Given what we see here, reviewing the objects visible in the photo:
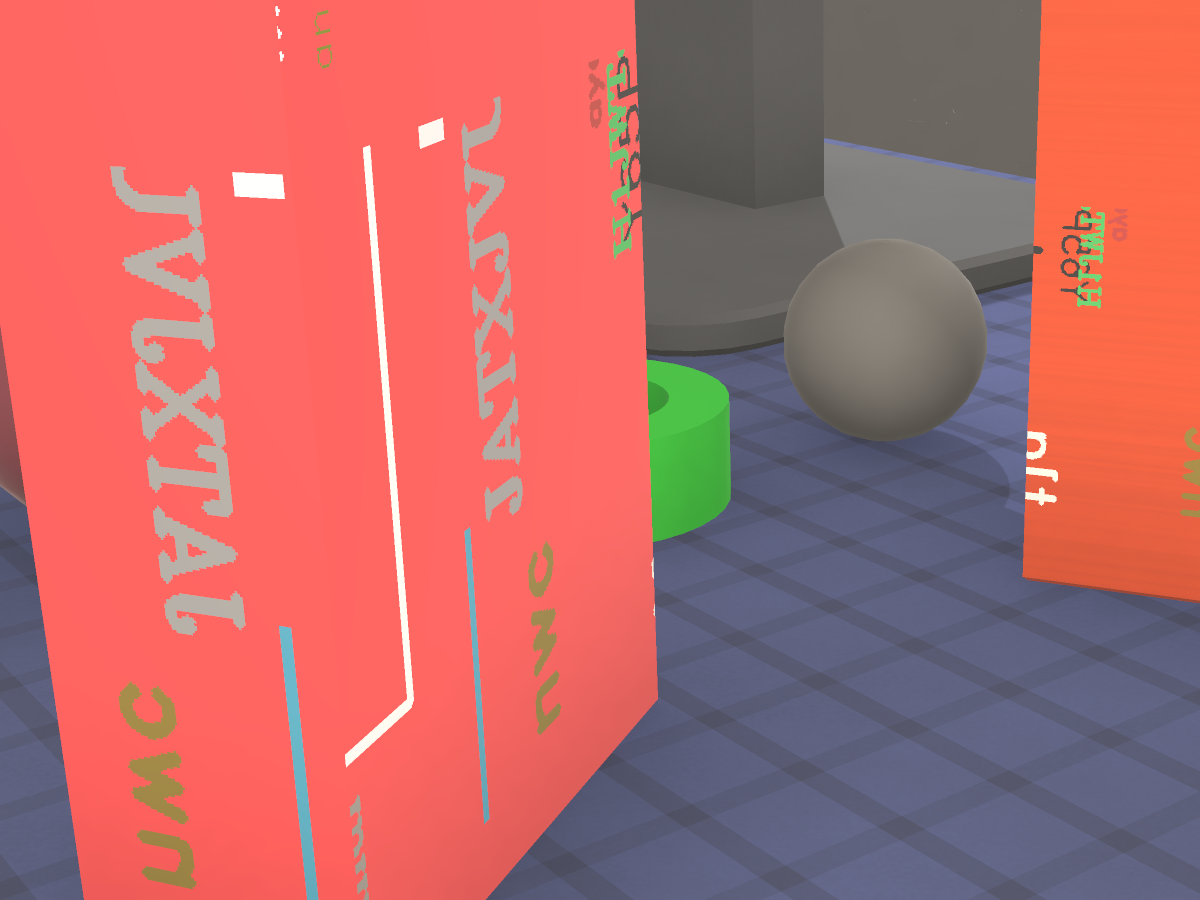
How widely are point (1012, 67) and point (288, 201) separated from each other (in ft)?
10.110

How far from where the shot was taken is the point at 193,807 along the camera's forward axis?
0.704ft

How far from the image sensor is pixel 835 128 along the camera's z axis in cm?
322.9

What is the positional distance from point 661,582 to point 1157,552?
0.080 m

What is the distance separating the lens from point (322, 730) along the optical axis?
20.4 cm

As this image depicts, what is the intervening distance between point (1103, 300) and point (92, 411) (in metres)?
0.166

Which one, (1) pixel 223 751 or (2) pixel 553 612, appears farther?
(2) pixel 553 612

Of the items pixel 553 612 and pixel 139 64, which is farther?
pixel 553 612

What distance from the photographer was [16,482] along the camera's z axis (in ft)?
1.115

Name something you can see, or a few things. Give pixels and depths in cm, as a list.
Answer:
- ball (885,339): 37.0 cm

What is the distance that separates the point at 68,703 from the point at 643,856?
0.075 meters

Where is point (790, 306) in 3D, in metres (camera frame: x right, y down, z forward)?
(0.037, -0.028, 0.388)

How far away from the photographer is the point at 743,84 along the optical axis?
1.784 feet

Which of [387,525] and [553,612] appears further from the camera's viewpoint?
[553,612]

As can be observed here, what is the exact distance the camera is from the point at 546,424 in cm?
24.3

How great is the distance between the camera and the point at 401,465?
20.9 cm

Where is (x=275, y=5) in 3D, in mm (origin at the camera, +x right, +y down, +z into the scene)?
(-29, -40, 179)

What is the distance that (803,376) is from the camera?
0.382 metres
